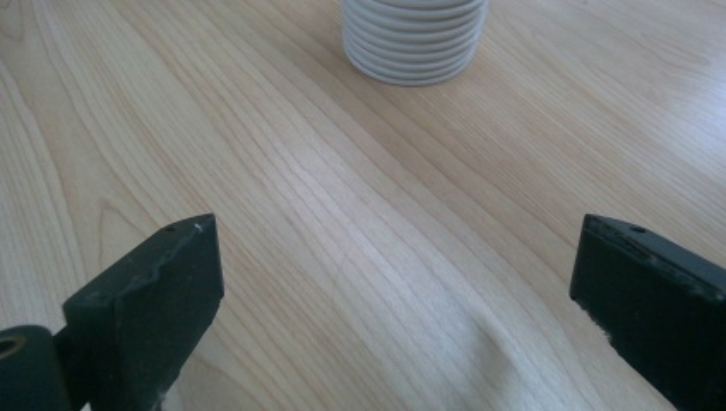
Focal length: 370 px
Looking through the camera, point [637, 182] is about 0.159 meters away.
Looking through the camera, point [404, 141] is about 0.171 meters away.
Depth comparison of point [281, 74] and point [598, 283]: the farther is point [281, 74].
